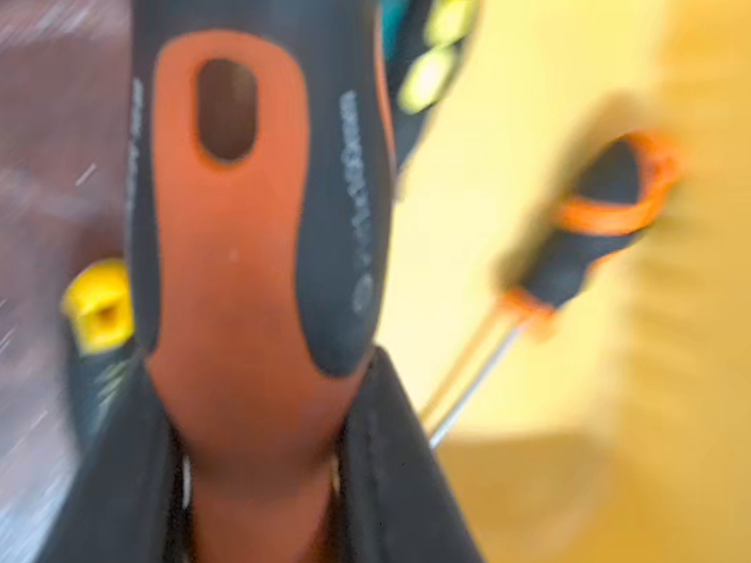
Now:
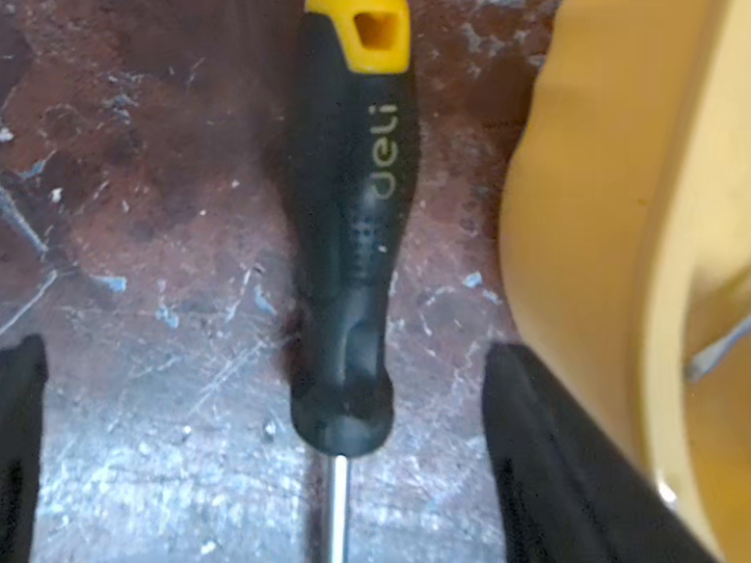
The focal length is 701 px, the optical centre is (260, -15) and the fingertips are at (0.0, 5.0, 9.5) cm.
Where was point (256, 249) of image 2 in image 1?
[59, 462]
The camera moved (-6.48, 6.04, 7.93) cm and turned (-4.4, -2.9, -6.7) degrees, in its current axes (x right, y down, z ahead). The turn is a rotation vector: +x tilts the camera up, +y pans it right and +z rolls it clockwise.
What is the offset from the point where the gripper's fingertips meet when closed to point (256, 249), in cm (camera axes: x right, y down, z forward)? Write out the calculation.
Same point in image 1: (59, 462)
Lens distortion: small
With the camera's turn undone = (59, 462) rotated by (4.4, 2.9, 6.7) degrees = (57, 358)
Shift in x = 57 - 256 = -199 px
Pixels from centre = 57 - 260 = -203 px
Depth = (focal length * move right - pixels from centre * move ahead) / shift = (701 * (-6.48) - (-203) * 7.93) / (-199) = (-4542.48 - (-1609.79)) / (-199) = -2932.69 / (-199) = 14.7 cm
Right of the camera ~ -0.1 cm
Down from the camera ~ 5.2 cm
Offset = (right, down, depth) - fingertips = (-0.1, 5.2, 14.7) - (0.0, 5.0, 9.5) = (-0.1, 0.2, 5.2) cm
Would the fingertips close on that exact spot? no
